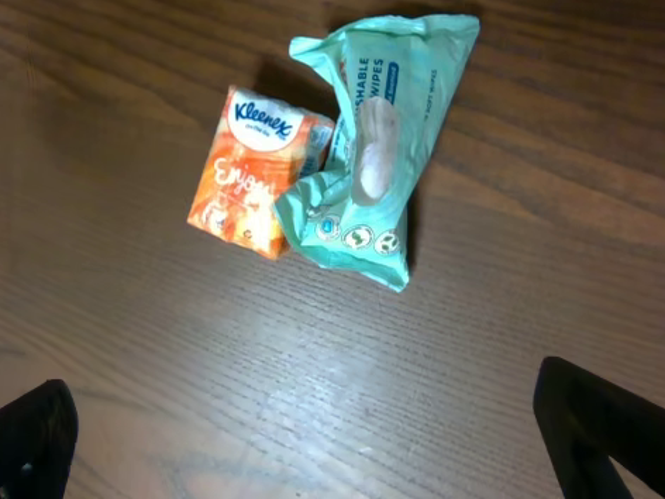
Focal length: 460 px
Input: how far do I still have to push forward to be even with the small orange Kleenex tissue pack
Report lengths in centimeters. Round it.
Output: 14 cm.
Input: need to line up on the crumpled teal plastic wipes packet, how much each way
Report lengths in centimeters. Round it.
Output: Right by 3 cm, up by 3 cm.
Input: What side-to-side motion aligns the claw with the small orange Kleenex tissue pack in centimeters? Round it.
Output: Left by 2 cm.
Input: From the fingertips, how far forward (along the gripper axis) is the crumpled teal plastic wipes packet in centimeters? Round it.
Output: 12 cm.
